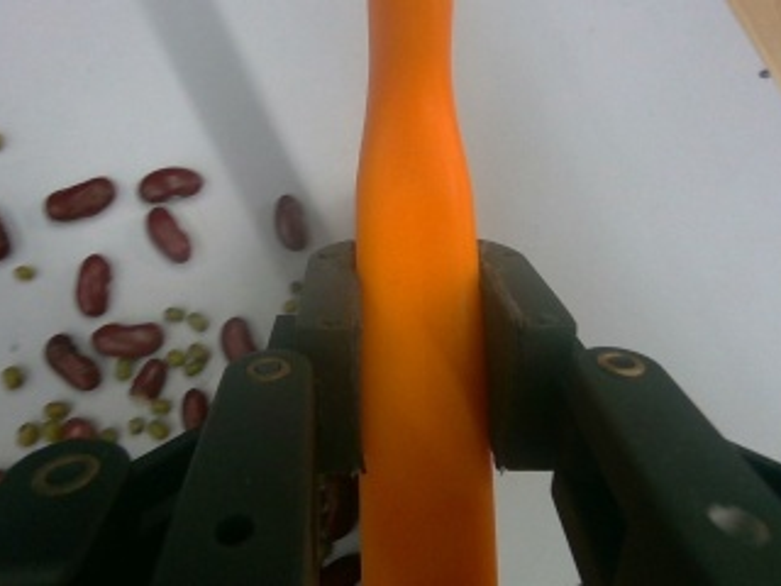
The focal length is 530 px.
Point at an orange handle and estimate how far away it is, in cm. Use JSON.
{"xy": [425, 482], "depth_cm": 8.1}
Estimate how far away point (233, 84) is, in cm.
15.4
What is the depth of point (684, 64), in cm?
20.7
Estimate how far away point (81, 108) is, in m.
0.142
